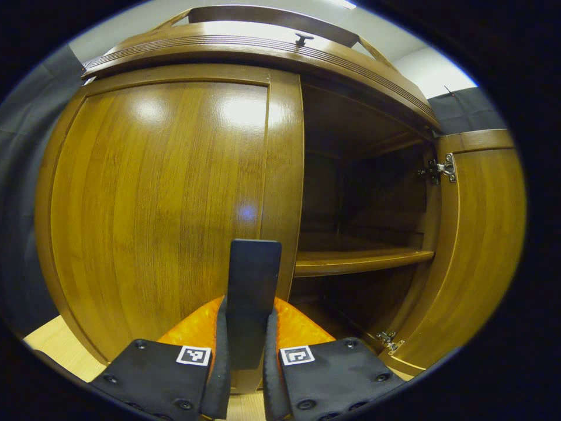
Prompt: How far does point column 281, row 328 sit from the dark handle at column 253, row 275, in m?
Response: 0.043 m

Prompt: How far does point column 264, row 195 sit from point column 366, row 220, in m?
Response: 0.356 m

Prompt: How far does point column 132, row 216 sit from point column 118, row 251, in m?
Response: 0.037 m

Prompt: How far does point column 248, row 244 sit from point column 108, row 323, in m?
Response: 0.188 m

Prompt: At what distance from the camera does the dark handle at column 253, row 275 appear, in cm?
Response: 11.0 cm

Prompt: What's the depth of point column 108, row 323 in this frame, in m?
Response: 0.094 m

